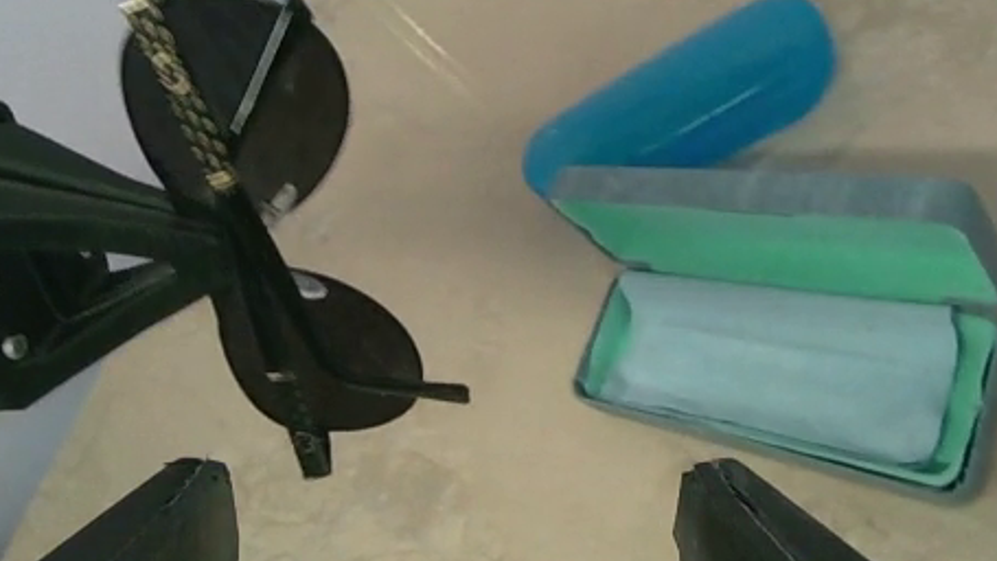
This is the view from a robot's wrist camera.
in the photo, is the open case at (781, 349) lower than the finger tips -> No.
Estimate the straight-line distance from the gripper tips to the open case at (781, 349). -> Close to 28.1 centimeters.
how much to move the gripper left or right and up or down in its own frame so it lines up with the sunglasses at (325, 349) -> It's 3.5 centimeters to the left and 6.0 centimeters down in the gripper's frame.
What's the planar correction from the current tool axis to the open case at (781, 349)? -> The in-plane displacement from the gripper axis to the open case at (781, 349) amounts to 12.8 centimeters to the right and 12.8 centimeters down.
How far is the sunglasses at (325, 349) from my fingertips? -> Roughly 13.5 centimeters.
